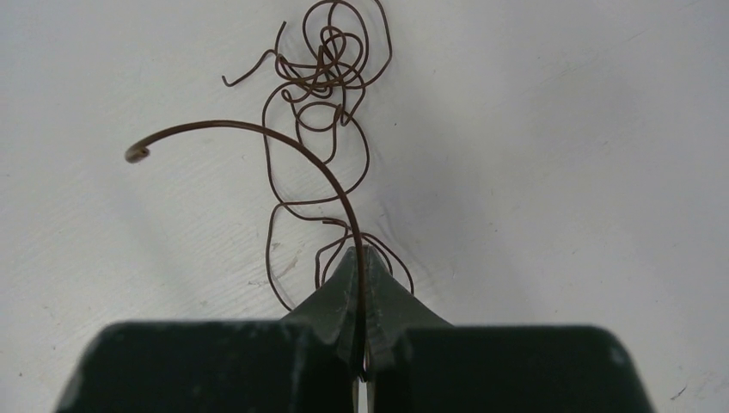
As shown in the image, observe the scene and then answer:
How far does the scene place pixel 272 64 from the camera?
0.747 ft

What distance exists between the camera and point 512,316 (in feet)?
0.770

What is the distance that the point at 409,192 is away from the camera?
0.231 metres

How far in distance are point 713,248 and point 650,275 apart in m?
0.043

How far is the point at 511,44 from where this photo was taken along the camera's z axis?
8.85 inches

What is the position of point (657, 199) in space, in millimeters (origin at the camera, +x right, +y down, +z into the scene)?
(189, -3, 229)

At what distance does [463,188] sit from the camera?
0.756 ft

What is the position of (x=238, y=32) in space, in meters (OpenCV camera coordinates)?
(-0.075, -0.106, 0.227)

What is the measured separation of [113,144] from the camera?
233 millimetres

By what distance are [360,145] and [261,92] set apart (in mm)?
70

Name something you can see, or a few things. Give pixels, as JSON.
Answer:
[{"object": "brown cable", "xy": [258, 129]}]

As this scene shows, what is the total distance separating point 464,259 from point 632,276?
110 millimetres

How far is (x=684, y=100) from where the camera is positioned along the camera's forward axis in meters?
0.225

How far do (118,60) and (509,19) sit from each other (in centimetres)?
24.4

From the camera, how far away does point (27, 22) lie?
23.0cm
